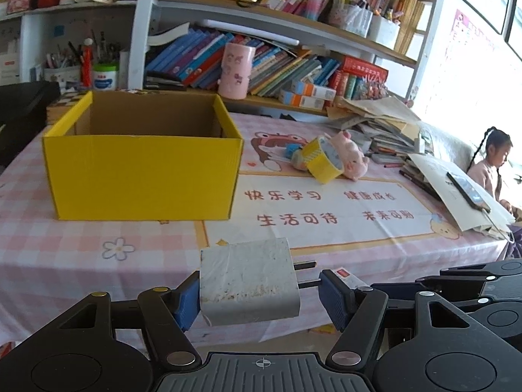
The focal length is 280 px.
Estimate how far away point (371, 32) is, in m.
0.729
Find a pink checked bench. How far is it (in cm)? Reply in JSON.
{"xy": [37, 249], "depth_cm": 24.4}
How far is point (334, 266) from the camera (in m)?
0.348
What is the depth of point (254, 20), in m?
0.756
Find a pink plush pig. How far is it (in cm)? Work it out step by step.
Pixel: (350, 154)
Opposite edges: (333, 136), (362, 177)
Size in the image = sqrt((362 - 333)^2 + (177 - 136)^2) = 50 px
Actual size ≈ 10.5 cm
Distance = focal length * actual size / size in the image = 280 * 10.5 / 50 = 58.8 cm
